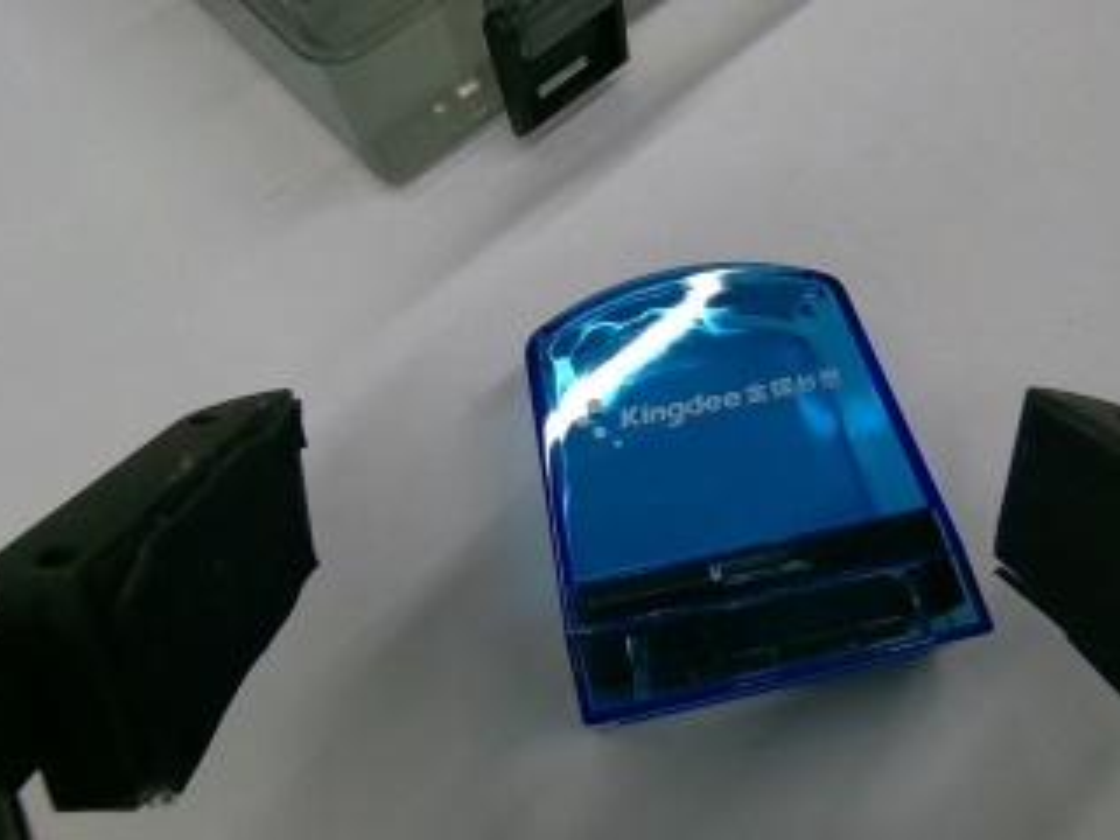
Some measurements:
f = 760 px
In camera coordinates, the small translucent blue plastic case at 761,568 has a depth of 3.6 in.
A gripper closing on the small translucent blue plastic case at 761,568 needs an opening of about 1.9 in.
